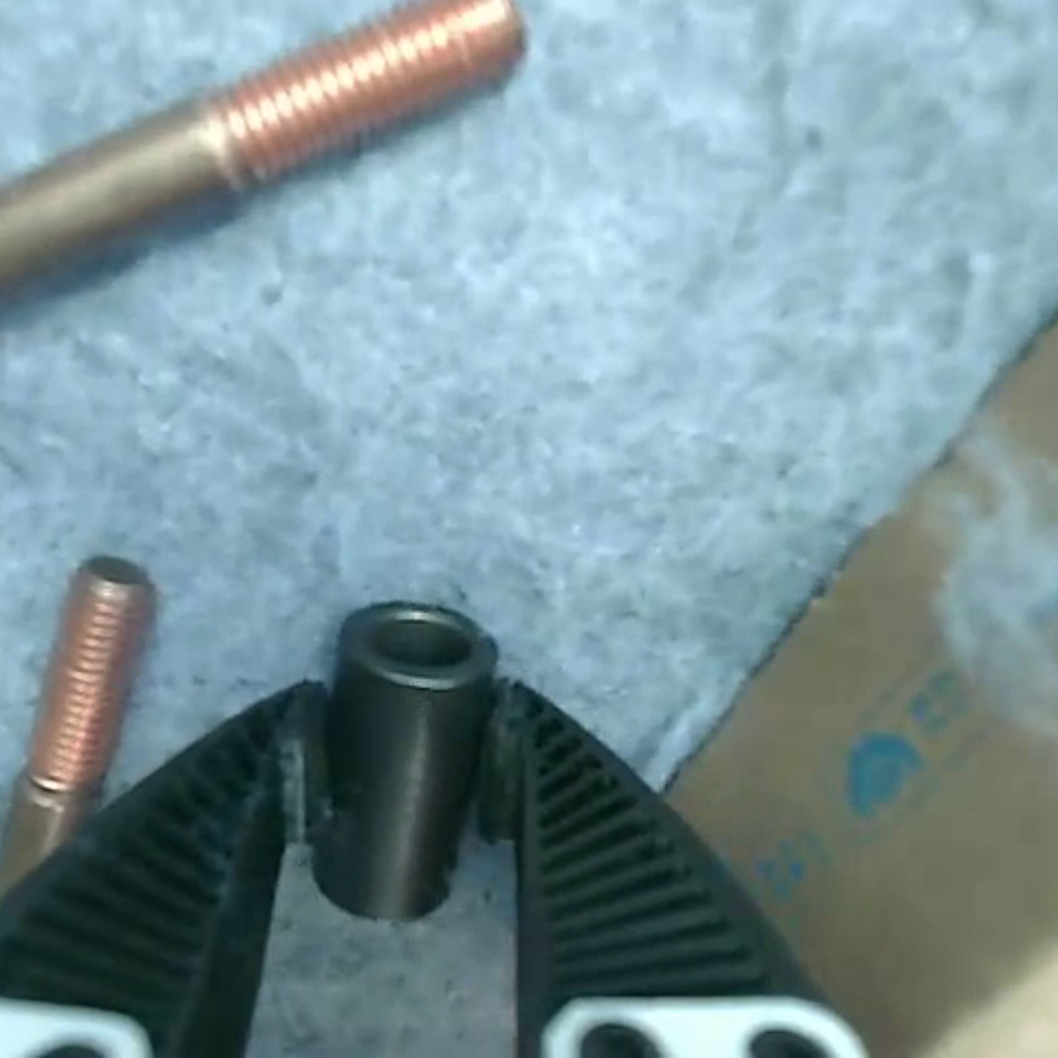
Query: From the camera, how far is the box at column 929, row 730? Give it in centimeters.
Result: Roughly 8.9 centimeters.
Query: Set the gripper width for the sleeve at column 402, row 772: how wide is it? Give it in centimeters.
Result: Roughly 1.8 centimeters.
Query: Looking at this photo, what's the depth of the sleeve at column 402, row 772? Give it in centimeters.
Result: Roughly 11.0 centimeters.
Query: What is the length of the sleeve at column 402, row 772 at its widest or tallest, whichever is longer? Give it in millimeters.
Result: Roughly 37 millimeters.
